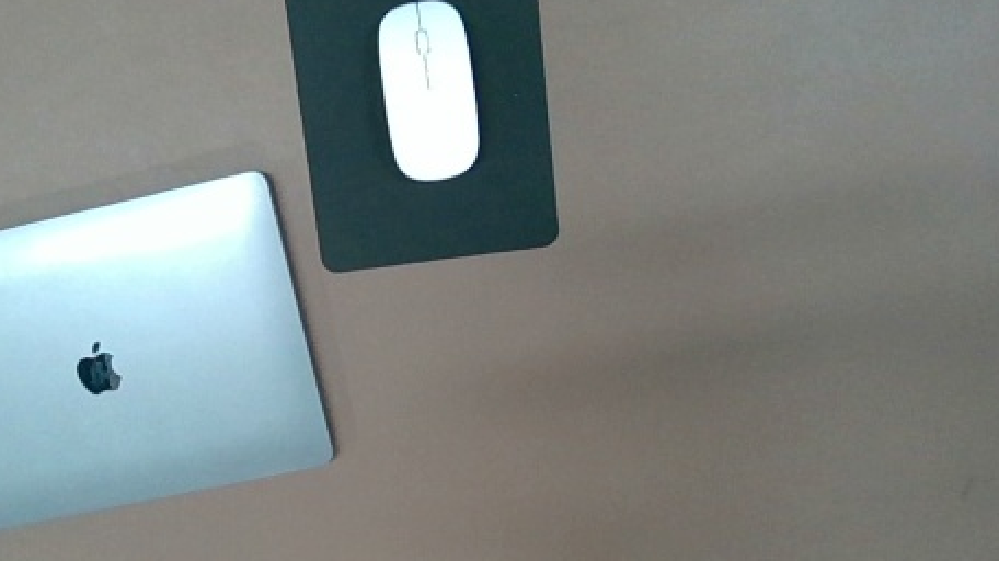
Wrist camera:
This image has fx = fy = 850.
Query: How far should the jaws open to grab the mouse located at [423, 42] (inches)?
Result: Around 2.3 in across.
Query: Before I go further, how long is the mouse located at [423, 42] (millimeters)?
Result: 114 mm end to end.
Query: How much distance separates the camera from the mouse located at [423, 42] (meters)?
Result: Depth: 0.541 m.
